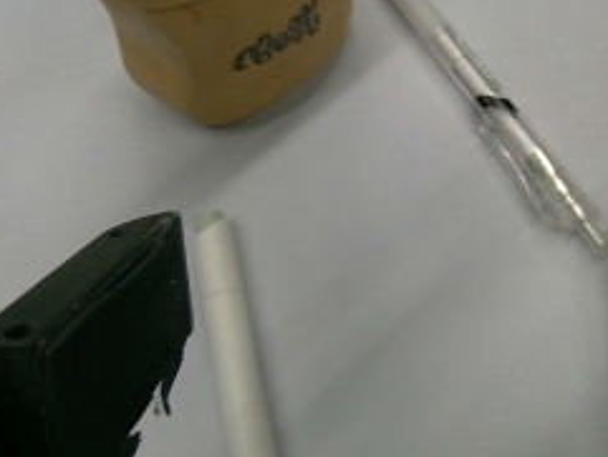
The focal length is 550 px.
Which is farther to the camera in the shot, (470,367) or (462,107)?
(462,107)

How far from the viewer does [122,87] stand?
0.725ft

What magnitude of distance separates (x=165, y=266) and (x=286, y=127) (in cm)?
12.2

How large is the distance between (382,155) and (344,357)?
0.070 meters

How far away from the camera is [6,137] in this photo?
22.3 cm

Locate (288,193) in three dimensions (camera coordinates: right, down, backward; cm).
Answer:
(-0.5, -1.2, -19.2)

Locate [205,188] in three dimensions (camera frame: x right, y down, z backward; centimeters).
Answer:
(-3.4, -1.4, -19.9)

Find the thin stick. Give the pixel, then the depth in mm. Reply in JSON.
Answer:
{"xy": [240, 377], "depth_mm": 167}

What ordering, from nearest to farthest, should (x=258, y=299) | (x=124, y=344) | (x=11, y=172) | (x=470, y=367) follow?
1. (x=124, y=344)
2. (x=470, y=367)
3. (x=258, y=299)
4. (x=11, y=172)

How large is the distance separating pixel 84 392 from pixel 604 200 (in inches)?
6.39

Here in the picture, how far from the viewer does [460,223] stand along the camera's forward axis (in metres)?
0.176

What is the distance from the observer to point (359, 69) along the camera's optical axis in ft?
0.667

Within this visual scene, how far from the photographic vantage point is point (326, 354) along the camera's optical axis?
17.2 centimetres

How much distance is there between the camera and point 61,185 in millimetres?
211

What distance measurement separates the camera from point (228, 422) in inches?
6.52

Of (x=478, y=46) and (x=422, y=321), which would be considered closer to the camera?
(x=422, y=321)

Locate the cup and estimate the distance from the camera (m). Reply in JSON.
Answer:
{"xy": [223, 11], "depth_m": 0.154}

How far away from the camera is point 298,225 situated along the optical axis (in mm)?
188

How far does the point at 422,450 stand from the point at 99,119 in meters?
0.164
